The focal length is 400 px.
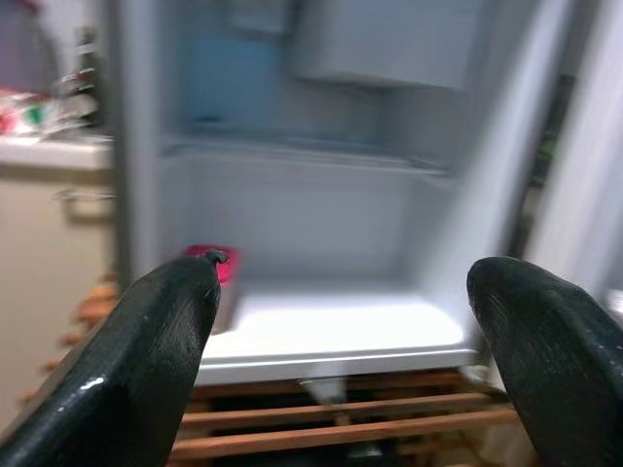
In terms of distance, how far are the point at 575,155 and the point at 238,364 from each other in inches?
16.38

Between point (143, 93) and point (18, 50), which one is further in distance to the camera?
point (18, 50)

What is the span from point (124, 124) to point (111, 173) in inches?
1.84

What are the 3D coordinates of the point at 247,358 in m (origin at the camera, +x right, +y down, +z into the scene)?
(-0.069, 0.136, 0.421)

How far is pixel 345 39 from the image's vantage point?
43.7cm

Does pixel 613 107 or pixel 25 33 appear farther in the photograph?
pixel 25 33

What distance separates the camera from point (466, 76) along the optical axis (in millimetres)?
469

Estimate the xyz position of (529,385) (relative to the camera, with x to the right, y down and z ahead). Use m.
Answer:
(0.042, 0.030, 0.076)

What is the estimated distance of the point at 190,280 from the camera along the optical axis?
8.3cm

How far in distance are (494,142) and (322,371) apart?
350 millimetres

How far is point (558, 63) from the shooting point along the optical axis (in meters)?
0.41

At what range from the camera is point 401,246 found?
0.65 meters

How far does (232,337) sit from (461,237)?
33.4 centimetres

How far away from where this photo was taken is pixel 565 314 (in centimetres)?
6.8

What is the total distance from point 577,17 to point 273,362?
1.578 ft

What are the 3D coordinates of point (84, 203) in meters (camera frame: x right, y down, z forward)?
(-0.427, -0.053, 0.733)

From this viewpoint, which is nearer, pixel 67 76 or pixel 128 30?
pixel 128 30

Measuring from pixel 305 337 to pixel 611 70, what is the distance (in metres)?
0.41

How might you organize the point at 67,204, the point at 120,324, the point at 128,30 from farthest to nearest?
the point at 67,204, the point at 128,30, the point at 120,324

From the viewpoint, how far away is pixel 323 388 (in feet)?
1.45

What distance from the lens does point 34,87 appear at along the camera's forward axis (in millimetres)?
877

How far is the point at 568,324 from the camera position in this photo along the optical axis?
2.60 inches

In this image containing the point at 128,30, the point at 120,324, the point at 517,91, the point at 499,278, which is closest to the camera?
the point at 120,324
